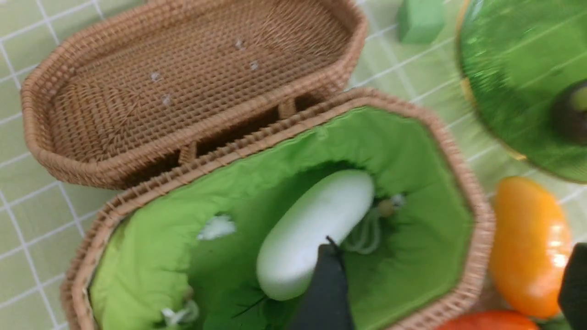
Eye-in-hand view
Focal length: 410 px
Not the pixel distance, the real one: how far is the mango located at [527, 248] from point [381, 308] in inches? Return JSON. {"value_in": 6.3}
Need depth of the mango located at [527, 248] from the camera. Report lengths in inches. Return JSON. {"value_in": 13.6}
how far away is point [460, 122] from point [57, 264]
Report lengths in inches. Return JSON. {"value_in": 16.2}
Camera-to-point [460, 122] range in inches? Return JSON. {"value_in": 16.8}
